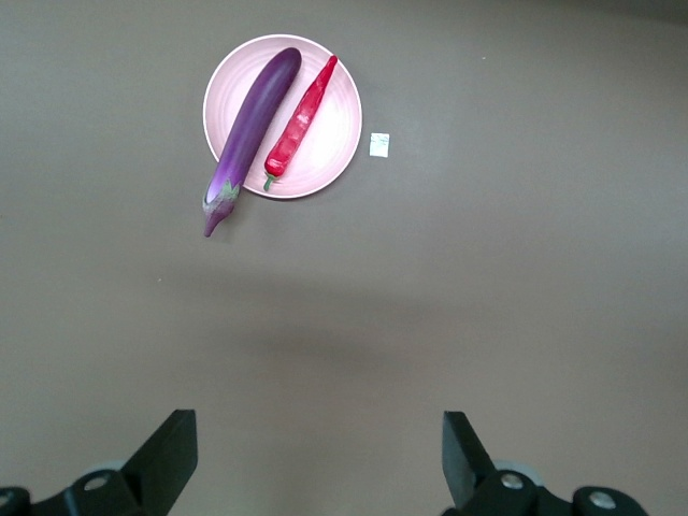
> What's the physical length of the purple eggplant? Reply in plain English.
Taking its longest dimension, the purple eggplant measures about 0.236 meters.
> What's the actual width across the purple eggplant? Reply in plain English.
Edge to edge, the purple eggplant spans 0.036 meters.
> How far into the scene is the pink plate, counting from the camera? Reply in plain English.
Along the camera's viewing axis, the pink plate is 0.539 meters out.
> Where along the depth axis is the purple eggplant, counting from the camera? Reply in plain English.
Seen from the camera, the purple eggplant lies at a depth of 0.500 meters.
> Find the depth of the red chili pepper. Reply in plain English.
The distance from the camera to the red chili pepper is 0.523 meters.
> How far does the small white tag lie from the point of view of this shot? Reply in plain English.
The estimated depth of the small white tag from the camera is 0.549 meters.
